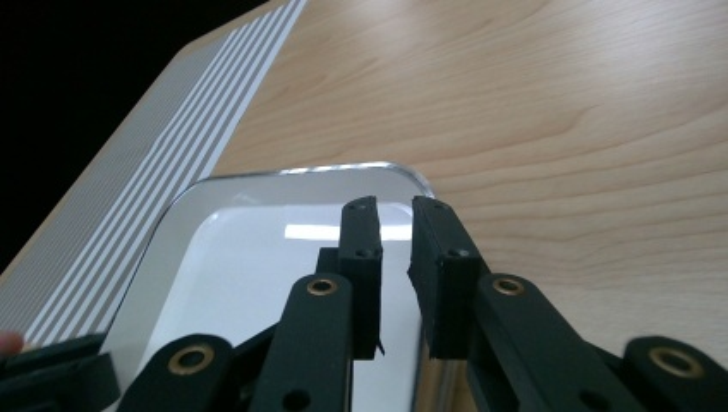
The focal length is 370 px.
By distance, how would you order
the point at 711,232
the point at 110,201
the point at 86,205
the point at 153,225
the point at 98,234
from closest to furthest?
the point at 711,232 → the point at 153,225 → the point at 98,234 → the point at 110,201 → the point at 86,205

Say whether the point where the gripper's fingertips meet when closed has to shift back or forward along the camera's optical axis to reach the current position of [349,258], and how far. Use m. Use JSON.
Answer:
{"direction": "back", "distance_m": 0.038}

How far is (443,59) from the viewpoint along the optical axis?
0.239m

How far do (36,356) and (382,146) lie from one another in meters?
0.190

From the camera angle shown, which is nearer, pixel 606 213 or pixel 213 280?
pixel 606 213

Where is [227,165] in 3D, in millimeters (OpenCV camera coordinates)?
(-111, -33, 306)

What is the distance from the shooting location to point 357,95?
0.874ft

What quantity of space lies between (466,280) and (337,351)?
33 millimetres

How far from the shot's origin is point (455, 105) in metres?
0.208

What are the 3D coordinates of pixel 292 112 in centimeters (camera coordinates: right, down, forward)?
(-5.7, -7.5, 30.1)

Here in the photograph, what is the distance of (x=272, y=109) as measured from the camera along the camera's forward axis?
324 mm

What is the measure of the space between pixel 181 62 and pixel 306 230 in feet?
1.783

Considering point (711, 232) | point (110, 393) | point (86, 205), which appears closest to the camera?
point (711, 232)

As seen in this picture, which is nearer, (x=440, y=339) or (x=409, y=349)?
(x=440, y=339)

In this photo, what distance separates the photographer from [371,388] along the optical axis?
114mm

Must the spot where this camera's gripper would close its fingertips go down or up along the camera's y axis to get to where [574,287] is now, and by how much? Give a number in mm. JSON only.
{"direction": "down", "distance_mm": 21}

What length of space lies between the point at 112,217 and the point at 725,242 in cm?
44.0

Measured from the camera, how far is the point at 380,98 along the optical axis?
0.249m

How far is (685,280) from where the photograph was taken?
0.112 m

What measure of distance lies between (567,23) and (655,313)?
0.161 m

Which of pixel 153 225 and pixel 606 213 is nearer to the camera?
pixel 606 213

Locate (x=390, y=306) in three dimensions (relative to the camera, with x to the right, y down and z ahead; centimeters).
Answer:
(1.0, 3.7, 13.8)

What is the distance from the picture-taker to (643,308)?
0.113m

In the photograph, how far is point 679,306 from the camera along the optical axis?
0.359ft

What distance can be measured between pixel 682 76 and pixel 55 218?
23.51 inches

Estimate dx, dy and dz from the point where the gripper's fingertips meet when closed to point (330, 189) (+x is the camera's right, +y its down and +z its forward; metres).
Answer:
(-0.024, -0.014, 0.066)

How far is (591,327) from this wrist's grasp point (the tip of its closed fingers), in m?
0.071
